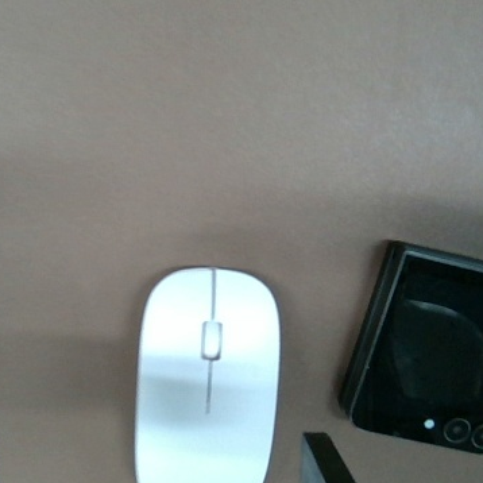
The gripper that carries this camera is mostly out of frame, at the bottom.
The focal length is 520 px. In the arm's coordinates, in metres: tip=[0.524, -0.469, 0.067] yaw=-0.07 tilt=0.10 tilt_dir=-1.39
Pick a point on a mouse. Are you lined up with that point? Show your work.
Mouse: at (211, 333)
Where the gripper would land: (152, 396)
Gap right in the image ≈ 0.024 m
Gap up in the image ≈ 0.026 m
Image right, in the arm's axes = (cos(yaw), sin(yaw)) = (cos(-0.07), sin(-0.07)) = (0.998, -0.070)
Image up, in the arm's axes = (-sin(yaw), cos(yaw)) = (0.070, 0.998)
Move = gap right * image right + gap up * image up = 0.024 * (0.998, -0.070) + 0.026 * (0.070, 0.998) = (0.026, 0.024) m
Goal = tip + move = (0.524, -0.469) + (0.026, 0.024) = (0.550, -0.445) m
Distance to move = sqrt(0.026^2 + 0.024^2) = 0.035 m
Lined up (within 0.02 m)? 0.035 >= 0.02, so no
